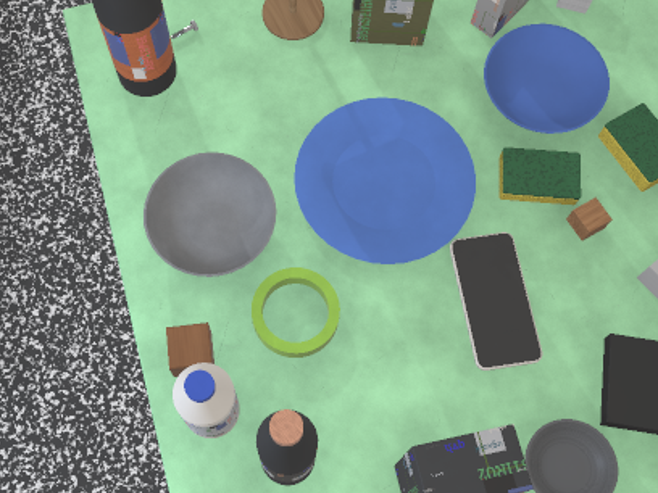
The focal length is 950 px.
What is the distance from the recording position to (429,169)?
1.168 m

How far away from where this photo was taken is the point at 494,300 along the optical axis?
111.4 centimetres

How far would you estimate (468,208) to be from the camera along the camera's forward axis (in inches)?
44.99

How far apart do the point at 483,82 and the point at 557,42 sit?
106 millimetres

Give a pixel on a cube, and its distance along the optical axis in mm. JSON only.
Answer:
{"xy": [189, 347], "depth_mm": 1043}

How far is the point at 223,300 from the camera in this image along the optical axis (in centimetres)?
111.0

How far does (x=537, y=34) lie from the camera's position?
1214 mm

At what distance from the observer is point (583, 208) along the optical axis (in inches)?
44.42

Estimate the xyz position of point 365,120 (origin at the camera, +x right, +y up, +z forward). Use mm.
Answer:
(44, 157, 1180)

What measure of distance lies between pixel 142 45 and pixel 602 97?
55.7 cm

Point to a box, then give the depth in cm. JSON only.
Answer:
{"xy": [647, 385], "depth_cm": 107.1}

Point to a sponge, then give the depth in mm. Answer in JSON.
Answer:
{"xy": [539, 176], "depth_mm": 1148}

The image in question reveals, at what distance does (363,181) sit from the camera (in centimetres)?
116.1

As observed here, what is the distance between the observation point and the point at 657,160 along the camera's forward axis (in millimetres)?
1149

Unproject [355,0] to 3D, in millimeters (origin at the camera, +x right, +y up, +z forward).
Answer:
(32, 295, 1137)
